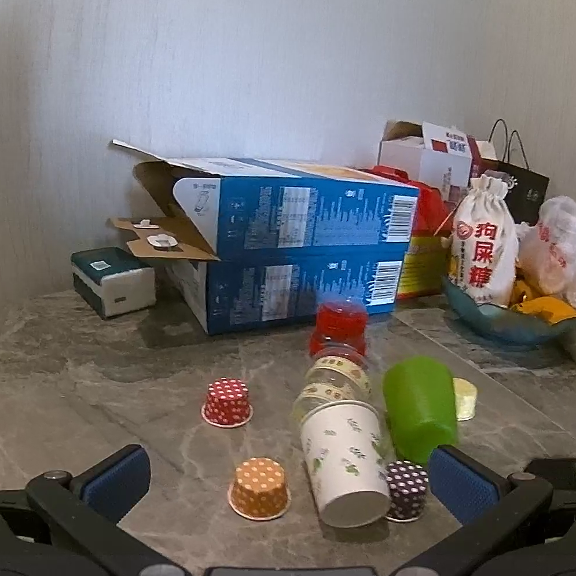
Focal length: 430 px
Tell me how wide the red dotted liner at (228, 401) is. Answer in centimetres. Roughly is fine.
approximately 5 centimetres
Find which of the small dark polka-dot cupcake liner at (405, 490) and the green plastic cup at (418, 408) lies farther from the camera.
the green plastic cup
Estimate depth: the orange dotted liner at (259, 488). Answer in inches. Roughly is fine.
approximately 12 inches
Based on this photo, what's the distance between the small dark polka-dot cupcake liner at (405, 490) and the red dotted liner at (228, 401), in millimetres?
approximately 177 millimetres
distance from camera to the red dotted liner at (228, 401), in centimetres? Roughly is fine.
approximately 39 centimetres
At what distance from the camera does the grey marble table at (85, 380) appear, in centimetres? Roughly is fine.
approximately 44 centimetres
